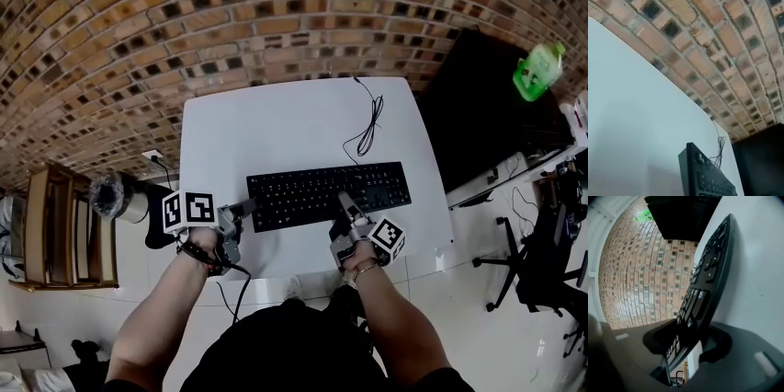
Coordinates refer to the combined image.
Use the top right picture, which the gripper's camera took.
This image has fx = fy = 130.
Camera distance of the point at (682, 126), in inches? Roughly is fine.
15 inches
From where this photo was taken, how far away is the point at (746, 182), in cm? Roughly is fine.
58 centimeters
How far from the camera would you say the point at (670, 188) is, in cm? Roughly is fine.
22 centimeters
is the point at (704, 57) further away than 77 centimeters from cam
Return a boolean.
false
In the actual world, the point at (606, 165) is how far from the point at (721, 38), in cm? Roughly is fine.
44 centimeters
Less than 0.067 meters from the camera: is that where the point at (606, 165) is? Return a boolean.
false
